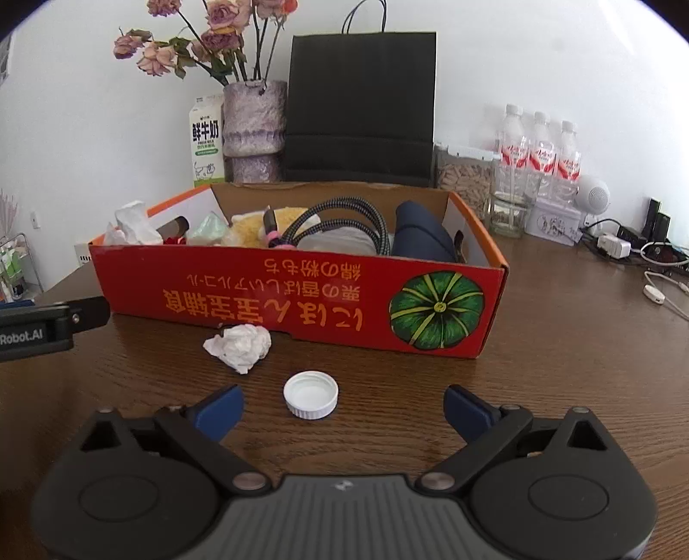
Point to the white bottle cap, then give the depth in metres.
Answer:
[310,393], 0.174 metres

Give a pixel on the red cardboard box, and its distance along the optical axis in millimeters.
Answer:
(301,302), 207 millimeters

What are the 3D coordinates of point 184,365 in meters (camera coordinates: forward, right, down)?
(0.202, -0.113, 0.038)

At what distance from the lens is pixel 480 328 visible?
19.7cm

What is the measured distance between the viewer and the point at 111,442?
0.221ft

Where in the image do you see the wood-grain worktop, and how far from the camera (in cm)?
[560,365], 20.6 cm

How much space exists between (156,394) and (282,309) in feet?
0.340

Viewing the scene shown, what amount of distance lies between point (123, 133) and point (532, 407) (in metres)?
1.074

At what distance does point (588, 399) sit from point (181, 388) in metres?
0.281

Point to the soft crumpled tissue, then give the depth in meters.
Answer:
(239, 346), 0.193 meters

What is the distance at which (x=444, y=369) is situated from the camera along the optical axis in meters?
0.207

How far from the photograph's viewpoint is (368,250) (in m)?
0.218

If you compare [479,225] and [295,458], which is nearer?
[295,458]

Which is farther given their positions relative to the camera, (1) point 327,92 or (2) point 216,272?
(1) point 327,92

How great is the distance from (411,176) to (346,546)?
1.777 feet

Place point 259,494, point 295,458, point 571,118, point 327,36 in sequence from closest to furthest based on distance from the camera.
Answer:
point 259,494 < point 295,458 < point 327,36 < point 571,118

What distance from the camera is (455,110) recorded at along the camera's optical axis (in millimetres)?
511

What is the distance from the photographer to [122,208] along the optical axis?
0.191m

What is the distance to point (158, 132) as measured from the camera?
64.3 centimetres

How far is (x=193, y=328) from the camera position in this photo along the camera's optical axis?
23.6 cm

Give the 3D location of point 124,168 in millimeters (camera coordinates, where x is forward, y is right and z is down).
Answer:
(716, -658, -426)
